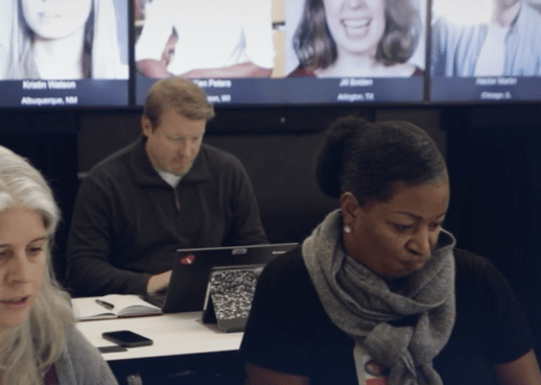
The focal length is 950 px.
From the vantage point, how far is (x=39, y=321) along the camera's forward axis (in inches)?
59.1

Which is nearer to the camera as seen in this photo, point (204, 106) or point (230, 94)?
point (204, 106)

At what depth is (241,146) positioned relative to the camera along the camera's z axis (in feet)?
15.2

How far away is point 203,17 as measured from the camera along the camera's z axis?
4.28 meters

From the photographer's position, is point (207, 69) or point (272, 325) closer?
point (272, 325)

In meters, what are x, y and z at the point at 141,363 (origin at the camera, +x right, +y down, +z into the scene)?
(-0.33, 0.44, 2.40)

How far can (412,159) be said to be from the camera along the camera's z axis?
68.8 inches

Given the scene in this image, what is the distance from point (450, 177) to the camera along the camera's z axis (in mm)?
5032

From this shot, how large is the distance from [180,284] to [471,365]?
1.14 metres

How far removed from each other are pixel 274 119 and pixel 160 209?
135 centimetres

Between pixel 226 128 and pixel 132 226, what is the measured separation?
1.32 meters

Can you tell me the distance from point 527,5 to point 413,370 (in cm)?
340

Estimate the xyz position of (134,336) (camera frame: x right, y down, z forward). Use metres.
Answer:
(-0.37, 0.39, 2.53)

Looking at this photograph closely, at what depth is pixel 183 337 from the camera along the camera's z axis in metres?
2.58

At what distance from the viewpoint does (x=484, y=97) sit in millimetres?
4761

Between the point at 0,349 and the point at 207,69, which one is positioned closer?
the point at 0,349

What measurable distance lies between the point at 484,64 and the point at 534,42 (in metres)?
0.29

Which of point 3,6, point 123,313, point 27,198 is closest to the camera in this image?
point 27,198

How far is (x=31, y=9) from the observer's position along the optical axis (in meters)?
3.99

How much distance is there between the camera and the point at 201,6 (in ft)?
14.0

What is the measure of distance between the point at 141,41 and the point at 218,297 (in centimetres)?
186

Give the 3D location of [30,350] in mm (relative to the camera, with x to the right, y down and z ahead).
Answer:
(-375, 247, 1455)

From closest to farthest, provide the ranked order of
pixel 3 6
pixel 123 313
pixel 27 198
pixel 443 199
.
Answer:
pixel 27 198 → pixel 443 199 → pixel 123 313 → pixel 3 6
